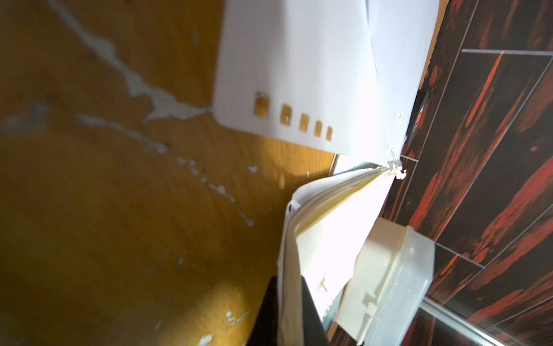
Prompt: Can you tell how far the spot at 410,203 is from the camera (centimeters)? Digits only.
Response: 53.6

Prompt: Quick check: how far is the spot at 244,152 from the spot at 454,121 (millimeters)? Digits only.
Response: 474

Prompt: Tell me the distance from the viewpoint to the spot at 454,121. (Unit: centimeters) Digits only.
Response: 37.6

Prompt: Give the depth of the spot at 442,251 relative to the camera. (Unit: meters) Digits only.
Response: 0.545

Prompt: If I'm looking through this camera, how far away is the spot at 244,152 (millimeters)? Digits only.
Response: 68

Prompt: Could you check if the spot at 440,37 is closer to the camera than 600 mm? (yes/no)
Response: yes

